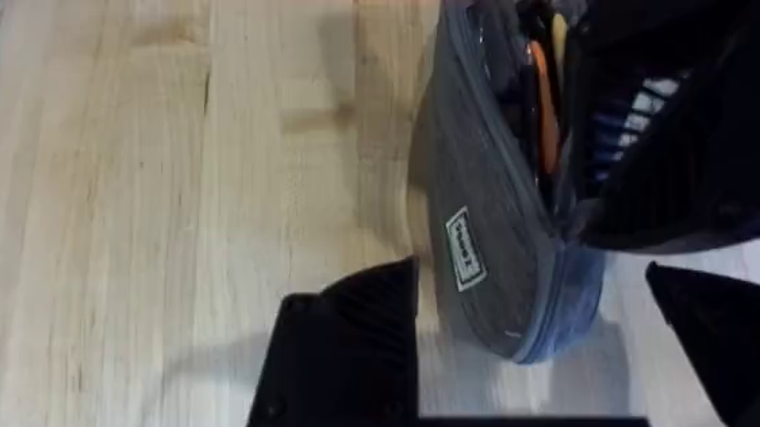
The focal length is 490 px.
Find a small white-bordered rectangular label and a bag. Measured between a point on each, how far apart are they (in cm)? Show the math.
Small white-bordered rectangular label: pixel (461, 249), depth ≈ 24.4 cm
Bag: pixel (494, 215), depth ≈ 22.7 cm
Gap across the image ≈ 2.1 cm
Depth gap = 24.4 - 22.7 = 1.7 cm
Total distance = sqrt(gap across the image^2 + depth gap^2) = sqrt(2.1^2 + 1.7^2) = 2.7 cm
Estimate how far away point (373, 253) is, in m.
0.29
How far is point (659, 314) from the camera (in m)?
0.30
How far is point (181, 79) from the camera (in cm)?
31.4
